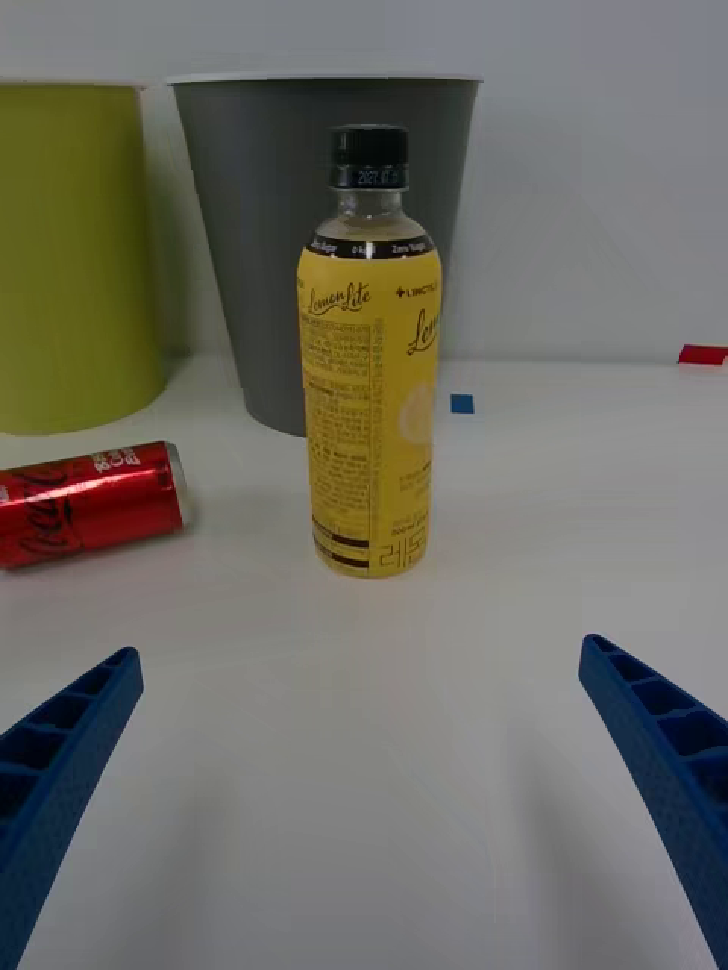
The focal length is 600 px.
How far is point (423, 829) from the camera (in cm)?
20.8
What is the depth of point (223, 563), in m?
0.330
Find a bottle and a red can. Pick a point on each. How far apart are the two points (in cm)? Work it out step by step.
Bottle: pixel (370, 294), depth ≈ 23.4 cm
Red can: pixel (52, 510), depth ≈ 30.4 cm
Offset in the image plane ≈ 18.5 cm
Depth offset = 30.4 − 23.4 = 7.0 cm
Distance = √(offset in the image plane² + depth offset²) = √(18.5² + 7.0²) = 19.8 cm
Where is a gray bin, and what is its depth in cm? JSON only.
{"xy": [261, 167], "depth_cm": 34.0}
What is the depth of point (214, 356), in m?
0.589
